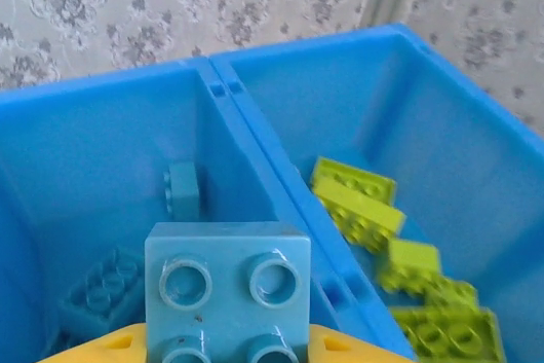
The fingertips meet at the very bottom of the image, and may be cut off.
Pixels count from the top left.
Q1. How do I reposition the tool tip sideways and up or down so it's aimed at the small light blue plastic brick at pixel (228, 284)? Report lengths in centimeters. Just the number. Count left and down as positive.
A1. +0.0, -2.3

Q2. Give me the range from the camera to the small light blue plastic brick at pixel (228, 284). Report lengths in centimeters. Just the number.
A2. 7.8

